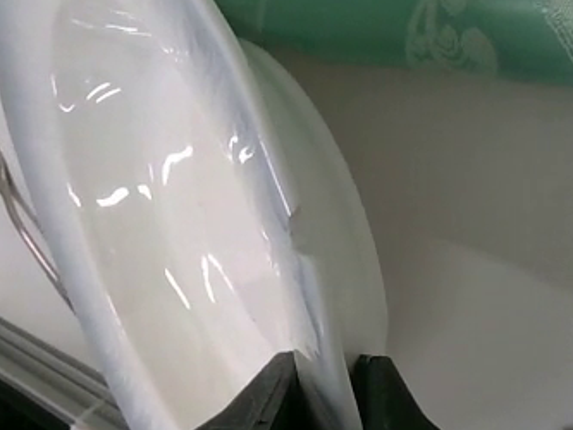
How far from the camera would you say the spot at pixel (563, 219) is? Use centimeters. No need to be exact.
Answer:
15 cm.
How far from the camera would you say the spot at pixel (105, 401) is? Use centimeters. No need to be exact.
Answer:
37 cm.
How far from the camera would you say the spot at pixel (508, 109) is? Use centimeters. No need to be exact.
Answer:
15 cm.
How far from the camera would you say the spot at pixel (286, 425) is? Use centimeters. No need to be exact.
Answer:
11 cm.
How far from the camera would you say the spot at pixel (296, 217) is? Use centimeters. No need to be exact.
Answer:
12 cm.
